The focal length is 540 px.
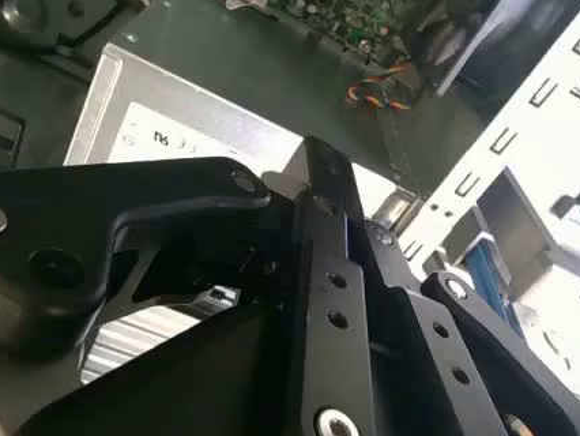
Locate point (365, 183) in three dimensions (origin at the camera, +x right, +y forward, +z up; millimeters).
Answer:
(32, 229, 15)

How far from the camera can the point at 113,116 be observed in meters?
0.214

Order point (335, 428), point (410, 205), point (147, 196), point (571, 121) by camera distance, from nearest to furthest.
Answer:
point (335, 428)
point (147, 196)
point (410, 205)
point (571, 121)

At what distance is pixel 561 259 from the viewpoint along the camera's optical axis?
0.930ft

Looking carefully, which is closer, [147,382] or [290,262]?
[147,382]

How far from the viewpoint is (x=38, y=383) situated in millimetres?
68

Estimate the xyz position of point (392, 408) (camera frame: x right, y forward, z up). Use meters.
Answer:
(0.015, 0.082, -0.028)

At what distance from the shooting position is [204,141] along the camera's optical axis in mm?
220

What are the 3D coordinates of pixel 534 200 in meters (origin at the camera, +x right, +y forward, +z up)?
(0.187, 0.406, 0.013)

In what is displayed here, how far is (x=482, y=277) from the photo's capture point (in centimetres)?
36.9

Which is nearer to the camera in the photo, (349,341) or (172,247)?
(349,341)

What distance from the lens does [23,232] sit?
73 mm

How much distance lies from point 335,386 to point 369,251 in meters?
0.049

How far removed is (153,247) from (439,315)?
0.171 ft

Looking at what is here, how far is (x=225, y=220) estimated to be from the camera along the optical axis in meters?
0.105

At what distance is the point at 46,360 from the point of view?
0.232ft

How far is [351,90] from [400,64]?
3.7cm

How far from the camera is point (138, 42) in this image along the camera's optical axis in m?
0.210

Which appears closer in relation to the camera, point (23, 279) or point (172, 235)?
point (23, 279)

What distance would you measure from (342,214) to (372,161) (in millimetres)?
124

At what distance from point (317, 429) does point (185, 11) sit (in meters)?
0.243

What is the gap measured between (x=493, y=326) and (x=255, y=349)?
0.171 feet

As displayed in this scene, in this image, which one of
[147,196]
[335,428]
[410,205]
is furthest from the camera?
[410,205]
